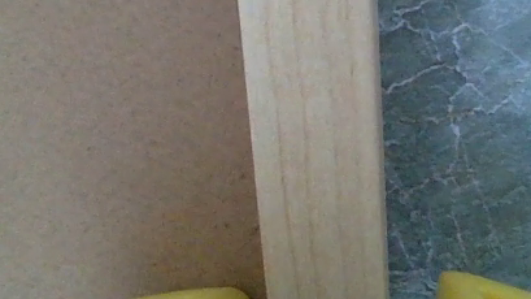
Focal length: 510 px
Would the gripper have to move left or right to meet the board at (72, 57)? left
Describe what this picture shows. A close-up of a pale wooden strip along the edge of a plain brown panel, with a grey-green veined surface to the right and two yellow gripper tips at the bottom.
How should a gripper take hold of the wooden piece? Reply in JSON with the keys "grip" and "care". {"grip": "close the fingers on opposite sides of the wooden strip", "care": "use moderate force so the wood is not dented, and go slowly in case it is attached to the brown panel"}
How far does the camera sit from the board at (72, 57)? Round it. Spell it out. nine centimetres
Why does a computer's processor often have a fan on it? The fan carries heat away so the processor doesn't get too hot.
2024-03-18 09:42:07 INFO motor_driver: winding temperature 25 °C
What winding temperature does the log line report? The log line reports a winding temperature of 25 °C.
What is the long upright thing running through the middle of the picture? A strip of pale wood
